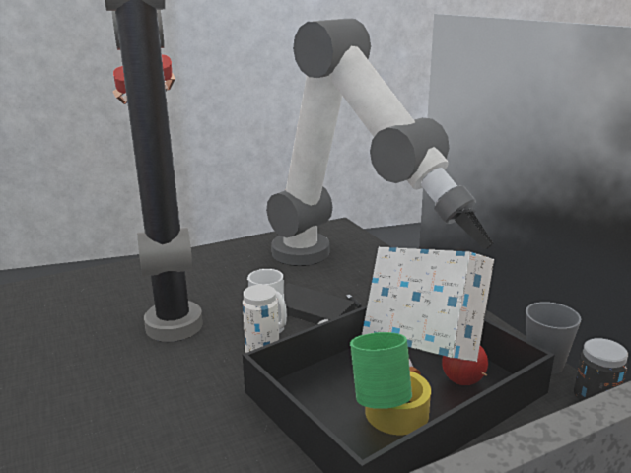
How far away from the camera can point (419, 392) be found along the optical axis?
93.9 cm

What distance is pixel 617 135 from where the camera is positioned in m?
1.20

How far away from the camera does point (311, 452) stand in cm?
84.8

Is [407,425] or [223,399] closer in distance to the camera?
[407,425]

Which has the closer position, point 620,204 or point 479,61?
point 620,204

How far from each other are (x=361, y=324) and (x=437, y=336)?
20.1cm

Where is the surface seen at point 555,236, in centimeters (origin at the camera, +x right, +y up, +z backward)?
(55.8, 0.1, -139.1)

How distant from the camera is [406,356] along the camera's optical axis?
2.806 ft

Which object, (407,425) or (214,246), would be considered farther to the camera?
(214,246)

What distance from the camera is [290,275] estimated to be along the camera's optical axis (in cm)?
138.7

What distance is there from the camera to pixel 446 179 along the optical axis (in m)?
1.14

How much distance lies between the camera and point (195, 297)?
1296mm

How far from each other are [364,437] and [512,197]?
835mm

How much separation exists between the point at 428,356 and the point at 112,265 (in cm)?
79.7

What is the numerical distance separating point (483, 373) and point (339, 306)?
0.34m

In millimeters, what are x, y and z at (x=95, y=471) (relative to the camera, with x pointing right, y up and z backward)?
(-308, -329, -837)

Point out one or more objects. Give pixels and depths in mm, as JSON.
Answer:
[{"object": "mug", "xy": [382, 370], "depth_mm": 835}, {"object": "jar", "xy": [260, 316], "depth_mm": 1034}, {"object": "cup", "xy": [550, 335], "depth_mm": 992}]

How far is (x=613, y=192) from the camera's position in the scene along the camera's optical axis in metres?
1.23
